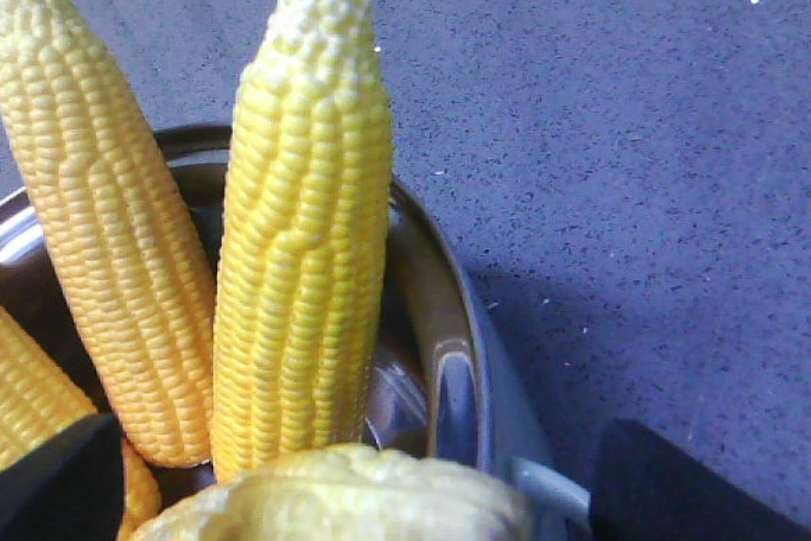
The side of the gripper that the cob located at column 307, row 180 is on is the left.
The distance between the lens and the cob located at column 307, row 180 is 169 millimeters.
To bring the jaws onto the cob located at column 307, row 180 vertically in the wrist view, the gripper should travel 37 millimeters up.
